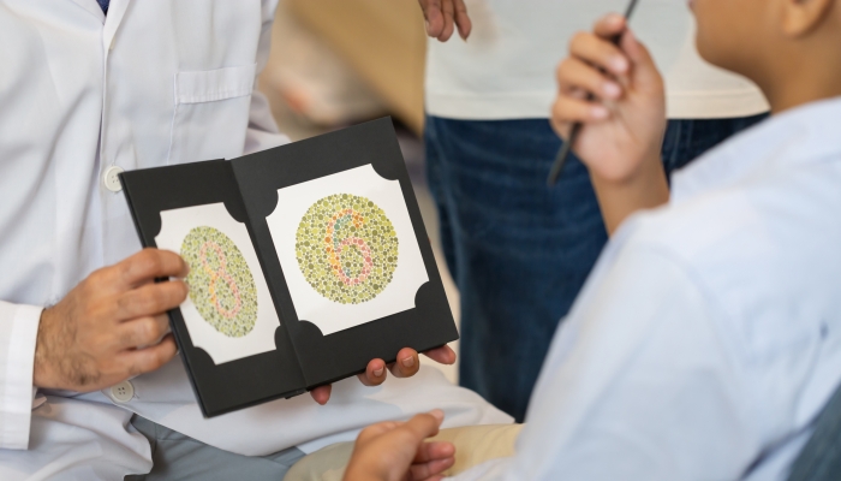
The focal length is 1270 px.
Q1. What's nearer the camera in this picture, the black booklet cover or the spot at 526,63?
A1. black booklet cover

Q2. What depth does the camera see the spot at 822,126 at in cm? Number only.
A2. 70.7

Q3. Seen from the camera, which is farther off, the spot at 542,268 or the spot at 330,333?
A3. spot at 542,268

Q4. The spot at 542,268 to the black booklet cover located at 293,265, how far in cm? Number only.
A4. 34.6

Q5. Between the spot at 822,126 and the spot at 330,333, what's the distance in cm? Number only.
A5. 38.5

